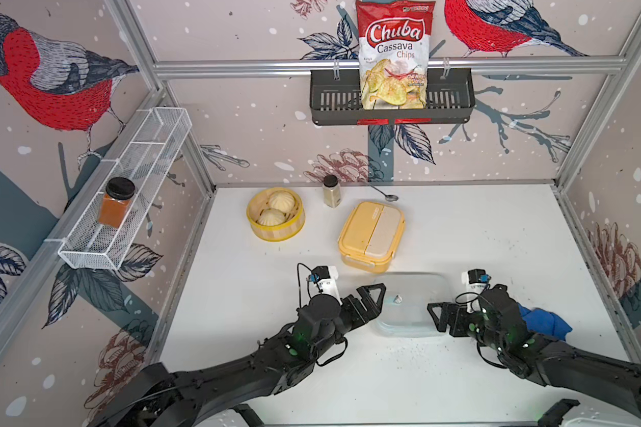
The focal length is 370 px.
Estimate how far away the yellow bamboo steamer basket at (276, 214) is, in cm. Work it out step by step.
Edges: (276, 187), (276, 242)
Physical size ~ 17.2 cm
Size in pixels = 242 - 187 = 55 px
Distance from the camera = focal length * physical size / size in pixels = 370 * 17.2 / 55 = 115.7 cm
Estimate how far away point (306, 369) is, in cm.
63.2
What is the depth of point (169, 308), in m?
1.02
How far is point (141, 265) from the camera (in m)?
0.93
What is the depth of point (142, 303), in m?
0.93
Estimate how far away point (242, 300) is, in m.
0.97
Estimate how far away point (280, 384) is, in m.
0.59
